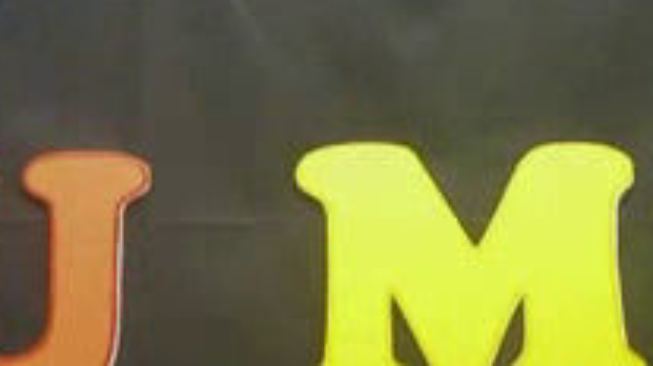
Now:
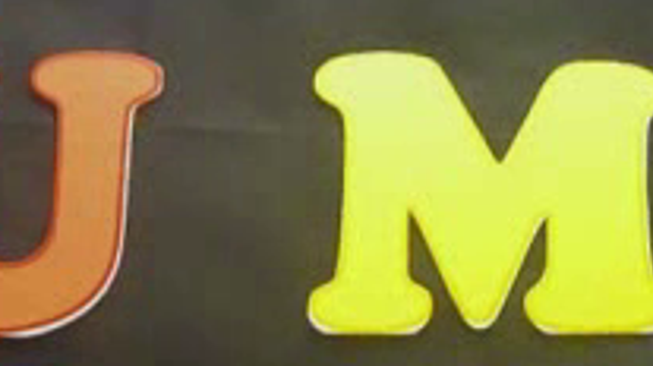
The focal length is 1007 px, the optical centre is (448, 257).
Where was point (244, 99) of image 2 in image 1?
[229, 193]
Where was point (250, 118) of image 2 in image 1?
[235, 211]
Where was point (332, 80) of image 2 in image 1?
[313, 172]
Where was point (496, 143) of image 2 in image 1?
[472, 227]
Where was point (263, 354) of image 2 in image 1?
out of view
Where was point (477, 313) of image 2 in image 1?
out of view
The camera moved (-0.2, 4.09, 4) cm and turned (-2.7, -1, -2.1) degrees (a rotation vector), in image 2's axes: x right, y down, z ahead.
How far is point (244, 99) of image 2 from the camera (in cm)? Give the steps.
Match in image 1: (229, 193)
Lens distortion: too large to triangulate
Depth by eye ~ 89.2 cm
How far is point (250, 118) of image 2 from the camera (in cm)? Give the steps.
Match in image 1: (235, 211)
Lens distortion: too large to triangulate
Depth by eye ~ 89.1 cm
